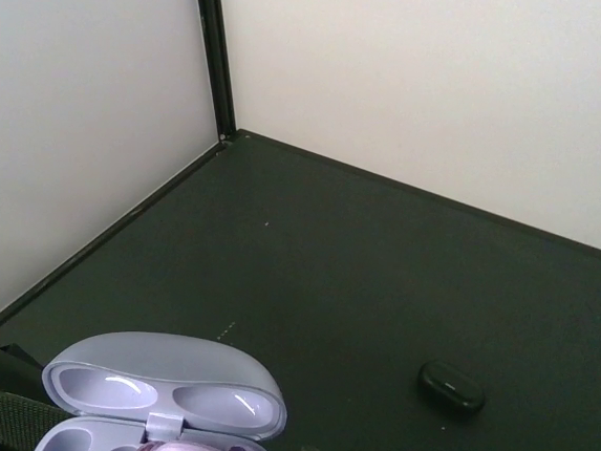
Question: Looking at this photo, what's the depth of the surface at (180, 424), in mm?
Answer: 109

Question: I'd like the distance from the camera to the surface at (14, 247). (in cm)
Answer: 61.0

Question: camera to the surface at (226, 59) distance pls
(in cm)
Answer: 83.1

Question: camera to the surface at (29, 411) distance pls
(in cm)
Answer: 11.6

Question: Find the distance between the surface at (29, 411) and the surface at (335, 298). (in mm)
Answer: 501

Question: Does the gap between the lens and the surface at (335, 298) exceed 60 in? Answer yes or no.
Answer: no

